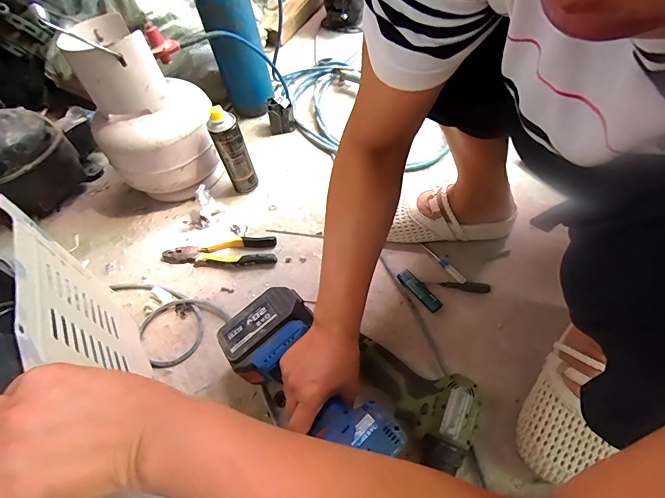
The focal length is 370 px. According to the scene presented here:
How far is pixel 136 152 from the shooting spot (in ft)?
2.018

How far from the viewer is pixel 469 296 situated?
0.568 metres

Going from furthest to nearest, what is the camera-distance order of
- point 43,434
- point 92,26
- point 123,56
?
1. point 92,26
2. point 123,56
3. point 43,434

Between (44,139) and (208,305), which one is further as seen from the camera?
(44,139)

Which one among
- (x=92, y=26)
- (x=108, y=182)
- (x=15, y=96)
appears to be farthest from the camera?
(x=15, y=96)

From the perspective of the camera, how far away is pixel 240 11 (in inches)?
28.34

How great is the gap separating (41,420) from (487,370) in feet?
1.589

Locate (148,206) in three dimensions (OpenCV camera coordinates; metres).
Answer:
(-0.364, -0.084, 0.729)

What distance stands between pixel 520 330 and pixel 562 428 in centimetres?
14.4

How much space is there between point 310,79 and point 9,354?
0.833m

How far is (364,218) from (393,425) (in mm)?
211

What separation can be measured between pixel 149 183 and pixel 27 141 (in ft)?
0.695

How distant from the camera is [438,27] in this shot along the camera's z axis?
25.2 centimetres

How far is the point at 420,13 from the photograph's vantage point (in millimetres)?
249

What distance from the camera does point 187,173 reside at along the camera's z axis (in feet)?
2.240

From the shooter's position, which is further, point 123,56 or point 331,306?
point 123,56

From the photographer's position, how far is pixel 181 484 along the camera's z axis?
7.48 inches

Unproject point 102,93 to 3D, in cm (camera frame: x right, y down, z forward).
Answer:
(-36.3, -24.5, 58.9)

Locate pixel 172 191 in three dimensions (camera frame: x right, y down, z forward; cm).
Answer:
(-30.4, -10.8, 70.2)

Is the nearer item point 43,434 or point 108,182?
point 43,434

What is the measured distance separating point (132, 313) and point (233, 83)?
0.553 m

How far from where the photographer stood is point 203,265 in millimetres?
636

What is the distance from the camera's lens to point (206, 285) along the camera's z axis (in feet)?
2.033
